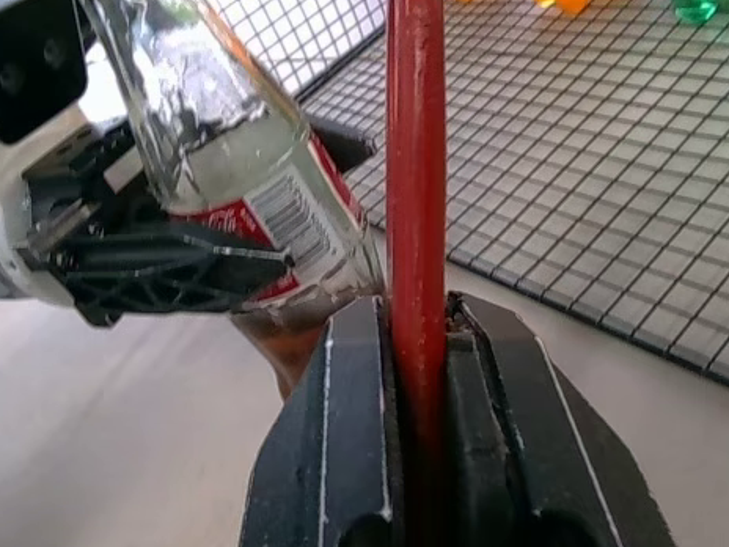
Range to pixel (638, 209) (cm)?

24.5 centimetres

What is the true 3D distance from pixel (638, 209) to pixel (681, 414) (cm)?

9.0 centimetres

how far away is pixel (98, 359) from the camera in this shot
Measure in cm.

34.6 centimetres

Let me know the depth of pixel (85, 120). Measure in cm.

22.1 centimetres

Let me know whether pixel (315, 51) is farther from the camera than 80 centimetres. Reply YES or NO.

NO

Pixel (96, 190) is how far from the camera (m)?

0.198 metres

